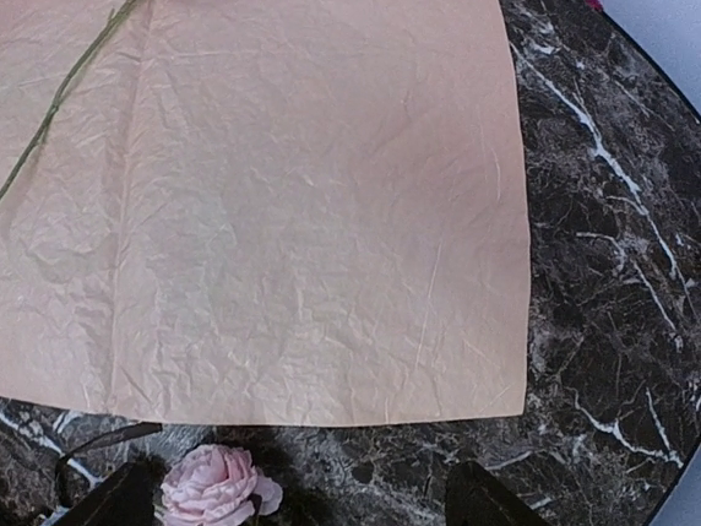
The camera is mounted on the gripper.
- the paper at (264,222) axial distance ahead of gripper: 19.9 cm
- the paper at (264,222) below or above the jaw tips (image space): Above
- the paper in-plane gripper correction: Left 2.3 cm, then up 0.1 cm
